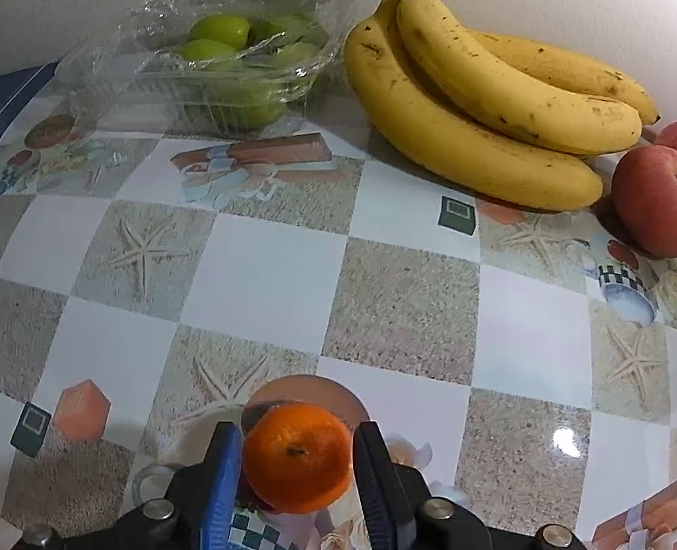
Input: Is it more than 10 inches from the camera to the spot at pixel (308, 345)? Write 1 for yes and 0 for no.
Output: 0
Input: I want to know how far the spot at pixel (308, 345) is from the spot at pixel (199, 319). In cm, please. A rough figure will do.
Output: It comes to 5 centimeters.
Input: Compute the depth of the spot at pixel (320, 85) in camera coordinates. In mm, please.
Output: Approximately 242 millimeters.
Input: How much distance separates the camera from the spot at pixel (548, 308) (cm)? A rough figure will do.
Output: I'd say 18 centimeters.
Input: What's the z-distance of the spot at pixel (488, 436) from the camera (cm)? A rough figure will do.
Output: Its depth is about 15 centimeters.
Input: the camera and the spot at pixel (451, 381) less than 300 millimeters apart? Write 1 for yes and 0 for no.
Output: 1
